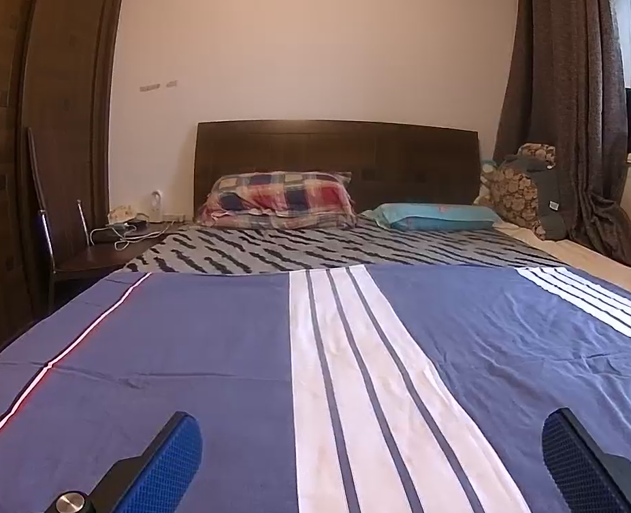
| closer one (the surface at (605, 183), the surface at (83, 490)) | the surface at (83, 490) |
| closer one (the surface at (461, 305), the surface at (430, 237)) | the surface at (461, 305) |
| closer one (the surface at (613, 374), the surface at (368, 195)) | the surface at (613, 374) |
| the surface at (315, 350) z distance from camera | 64 cm |
